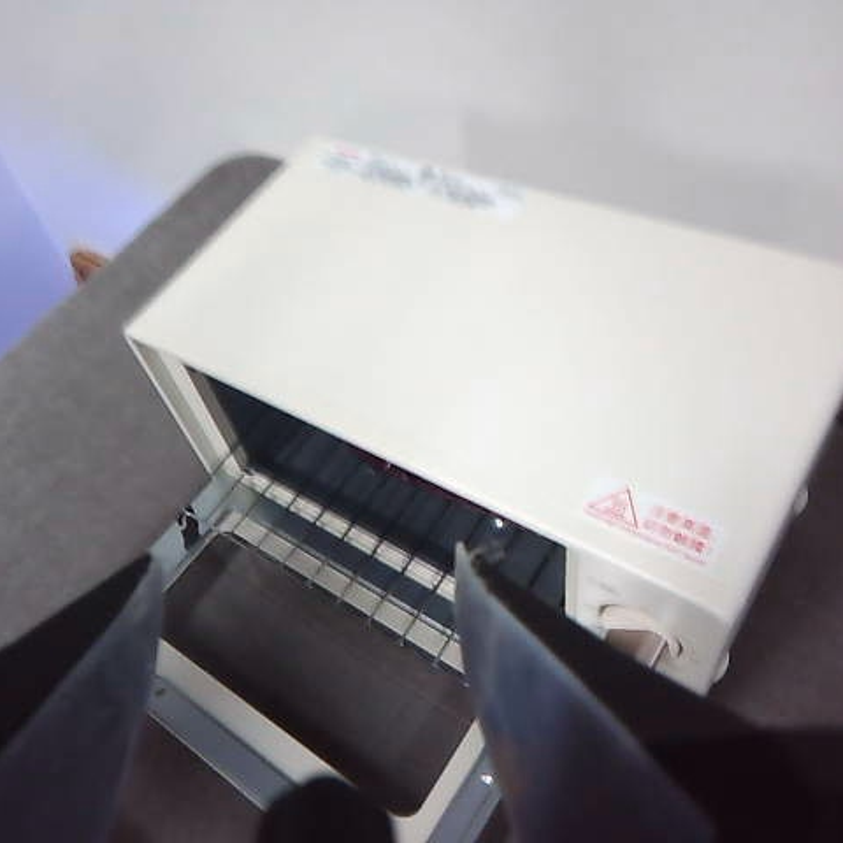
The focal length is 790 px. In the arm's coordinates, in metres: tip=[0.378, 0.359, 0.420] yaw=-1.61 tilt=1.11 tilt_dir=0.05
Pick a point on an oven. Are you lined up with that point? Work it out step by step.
Oven: at (531, 371)
Going straight down, the gripper lands: below the image
Error right in the image ≈ 0.075 m
Error up in the image ≈ 0.202 m
Image right, in the arm's axes = (cos(yaw), sin(yaw)) = (cos(-1.61), sin(-1.61)) = (-0.039, -0.999)
Image up, in the arm's axes = (-sin(yaw), cos(yaw)) = (0.999, -0.039)
Move = error right × image right + error up × image up = 0.075 × (-0.039, -0.999) + 0.202 × (0.999, -0.039) = (0.199, -0.083) m
Target = tip + move = (0.378, 0.359) + (0.199, -0.083) = (0.577, 0.276) m
Distance to move = √(0.199² + (-0.083)²) = 0.216 m
Lined up (within 0.02 m)? 0.216 ≥ 0.02, so no
